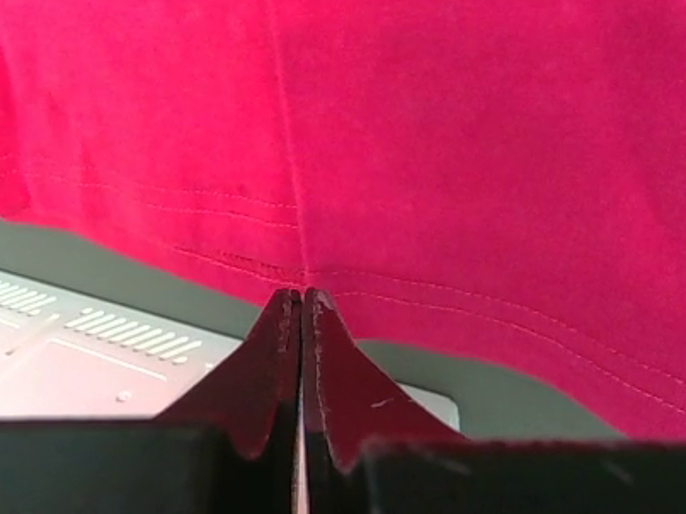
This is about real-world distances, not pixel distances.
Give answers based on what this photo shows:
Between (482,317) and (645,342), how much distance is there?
4.0cm

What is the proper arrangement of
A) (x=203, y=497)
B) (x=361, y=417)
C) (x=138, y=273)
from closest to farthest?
1. (x=203, y=497)
2. (x=361, y=417)
3. (x=138, y=273)

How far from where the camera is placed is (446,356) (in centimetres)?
19.6

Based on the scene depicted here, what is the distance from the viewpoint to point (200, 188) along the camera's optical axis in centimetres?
20.1

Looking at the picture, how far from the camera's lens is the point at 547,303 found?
162mm

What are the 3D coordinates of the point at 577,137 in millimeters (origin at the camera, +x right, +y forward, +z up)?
(49, 140, 25)

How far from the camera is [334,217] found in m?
0.179

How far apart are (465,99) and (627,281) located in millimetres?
52

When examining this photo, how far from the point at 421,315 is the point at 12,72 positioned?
158mm

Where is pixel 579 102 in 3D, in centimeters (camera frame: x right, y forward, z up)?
(4.8, 13.6, 3.1)

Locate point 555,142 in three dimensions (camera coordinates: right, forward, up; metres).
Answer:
(0.045, 0.143, 0.024)

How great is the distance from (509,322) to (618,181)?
0.048 metres

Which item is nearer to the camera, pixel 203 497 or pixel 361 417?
pixel 203 497

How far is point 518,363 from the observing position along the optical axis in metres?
0.175

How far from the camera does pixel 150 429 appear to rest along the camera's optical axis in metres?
0.034

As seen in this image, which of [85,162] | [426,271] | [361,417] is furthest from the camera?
[85,162]

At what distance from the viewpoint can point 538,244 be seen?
6.18 inches

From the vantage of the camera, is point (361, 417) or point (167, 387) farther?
point (167, 387)

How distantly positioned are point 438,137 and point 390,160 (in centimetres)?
1.5

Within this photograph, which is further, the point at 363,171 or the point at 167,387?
the point at 167,387

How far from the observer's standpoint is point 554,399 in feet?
0.611

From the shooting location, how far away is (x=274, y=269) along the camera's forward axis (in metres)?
0.206

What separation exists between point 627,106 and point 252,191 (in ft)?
0.336
